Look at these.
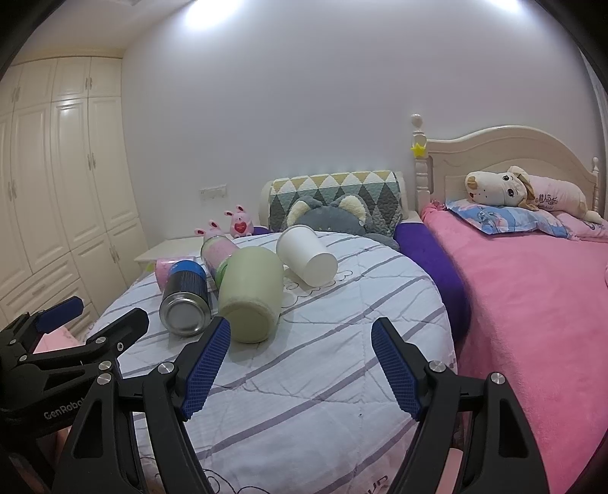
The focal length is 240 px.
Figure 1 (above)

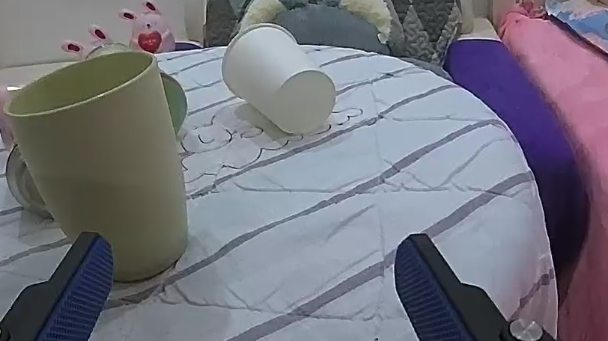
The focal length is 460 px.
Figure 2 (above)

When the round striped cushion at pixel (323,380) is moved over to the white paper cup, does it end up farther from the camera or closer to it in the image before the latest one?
farther
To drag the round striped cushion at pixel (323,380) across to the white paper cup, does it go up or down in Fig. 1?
up
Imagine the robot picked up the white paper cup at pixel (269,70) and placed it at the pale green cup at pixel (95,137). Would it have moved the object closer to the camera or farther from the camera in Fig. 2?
closer
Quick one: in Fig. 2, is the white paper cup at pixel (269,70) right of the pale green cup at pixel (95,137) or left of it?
right
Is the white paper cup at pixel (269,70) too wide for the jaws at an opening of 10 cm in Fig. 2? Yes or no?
no
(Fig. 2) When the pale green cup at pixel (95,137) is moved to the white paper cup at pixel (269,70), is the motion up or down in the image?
up
